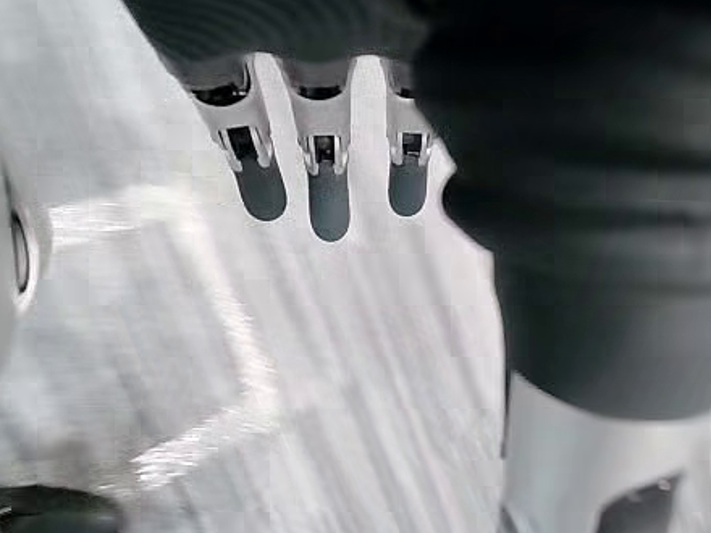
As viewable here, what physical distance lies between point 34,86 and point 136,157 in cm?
10.9

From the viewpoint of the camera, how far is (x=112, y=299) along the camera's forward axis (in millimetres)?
517

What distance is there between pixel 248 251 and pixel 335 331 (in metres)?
0.153

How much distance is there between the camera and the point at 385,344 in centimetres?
67.0

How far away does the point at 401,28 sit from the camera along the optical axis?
2.46 inches

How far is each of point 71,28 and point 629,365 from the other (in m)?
0.622

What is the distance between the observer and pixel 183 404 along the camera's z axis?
0.542 meters

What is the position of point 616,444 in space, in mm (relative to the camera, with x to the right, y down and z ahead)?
(34, 23, 63)

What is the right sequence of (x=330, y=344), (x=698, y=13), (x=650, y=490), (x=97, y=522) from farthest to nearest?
1. (x=330, y=344)
2. (x=97, y=522)
3. (x=650, y=490)
4. (x=698, y=13)

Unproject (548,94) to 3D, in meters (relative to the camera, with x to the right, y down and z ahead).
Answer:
(0.019, -0.017, 0.049)

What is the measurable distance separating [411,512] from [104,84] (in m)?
0.655

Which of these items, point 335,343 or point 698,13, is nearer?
point 698,13

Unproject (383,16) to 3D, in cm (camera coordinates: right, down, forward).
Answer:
(0.4, -3.1, 6.2)

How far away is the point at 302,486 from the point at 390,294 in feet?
0.905

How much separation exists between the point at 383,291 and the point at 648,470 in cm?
61.1

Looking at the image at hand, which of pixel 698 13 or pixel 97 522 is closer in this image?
pixel 698 13

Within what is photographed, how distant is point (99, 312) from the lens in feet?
1.675

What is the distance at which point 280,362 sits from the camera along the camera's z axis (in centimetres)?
59.6

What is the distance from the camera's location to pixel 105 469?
0.503 m

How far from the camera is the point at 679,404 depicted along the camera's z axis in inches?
2.29

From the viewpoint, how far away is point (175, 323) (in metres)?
0.545

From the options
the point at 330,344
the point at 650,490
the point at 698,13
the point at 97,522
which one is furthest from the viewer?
the point at 330,344

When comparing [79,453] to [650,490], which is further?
[79,453]
